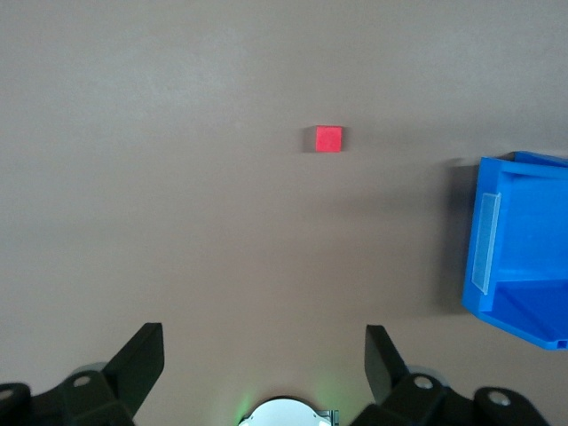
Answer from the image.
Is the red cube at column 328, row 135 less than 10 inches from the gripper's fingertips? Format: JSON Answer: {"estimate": false}
